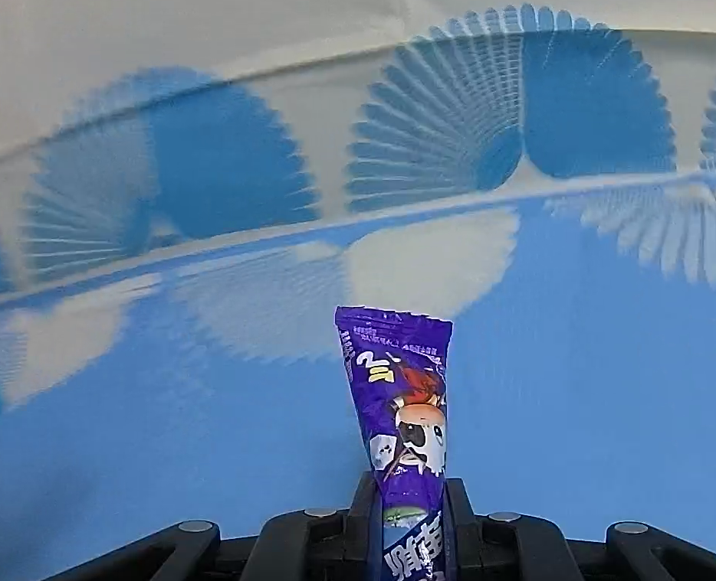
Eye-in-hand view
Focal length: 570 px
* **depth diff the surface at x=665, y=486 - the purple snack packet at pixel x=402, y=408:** 7.2 centimetres
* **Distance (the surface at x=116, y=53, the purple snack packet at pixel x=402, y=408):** 39.4 centimetres
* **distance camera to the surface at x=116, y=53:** 39.5 centimetres
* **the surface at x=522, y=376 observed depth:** 27.7 centimetres
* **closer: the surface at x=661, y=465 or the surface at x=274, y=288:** The surface at x=661, y=465
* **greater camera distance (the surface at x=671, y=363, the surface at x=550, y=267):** The surface at x=550, y=267
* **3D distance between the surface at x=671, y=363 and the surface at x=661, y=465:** 6.5 centimetres
